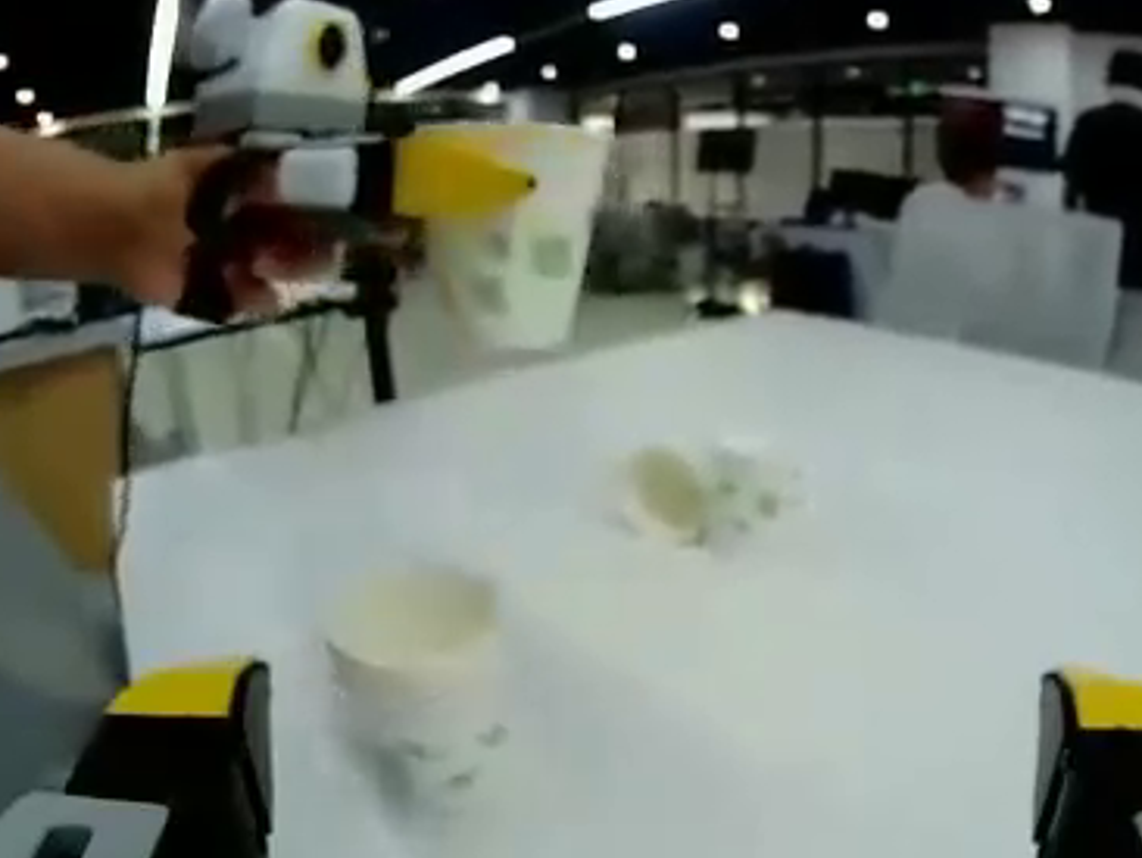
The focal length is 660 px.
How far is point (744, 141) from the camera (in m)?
4.673
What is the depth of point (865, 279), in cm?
408.6
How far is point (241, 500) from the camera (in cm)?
52.2
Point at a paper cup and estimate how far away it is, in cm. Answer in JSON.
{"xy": [507, 266], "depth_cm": 22.8}
